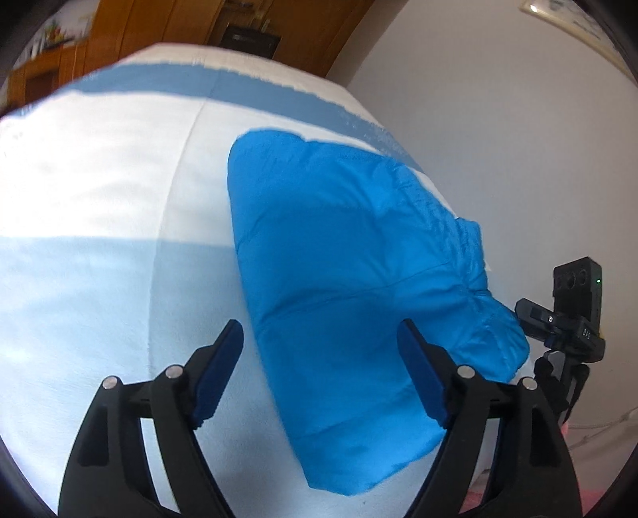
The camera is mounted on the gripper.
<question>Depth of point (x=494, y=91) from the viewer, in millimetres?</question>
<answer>775</answer>
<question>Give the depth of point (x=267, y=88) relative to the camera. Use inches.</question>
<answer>19.3</answer>
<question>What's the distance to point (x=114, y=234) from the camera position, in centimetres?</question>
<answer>13.7</answer>
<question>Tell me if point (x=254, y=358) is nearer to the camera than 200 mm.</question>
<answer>Yes</answer>
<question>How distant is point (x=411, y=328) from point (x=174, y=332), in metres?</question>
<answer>0.133</answer>
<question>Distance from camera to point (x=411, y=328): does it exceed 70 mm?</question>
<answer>Yes</answer>
